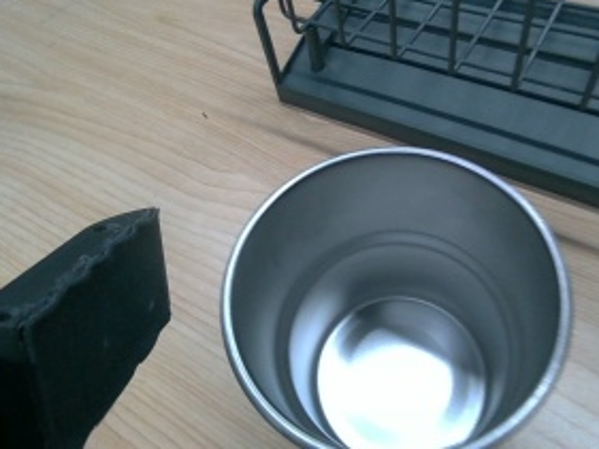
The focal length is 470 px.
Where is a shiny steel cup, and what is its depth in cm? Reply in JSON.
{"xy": [397, 298], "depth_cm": 16.9}
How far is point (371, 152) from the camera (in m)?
0.127
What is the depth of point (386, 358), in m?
0.164
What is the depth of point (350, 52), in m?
0.253
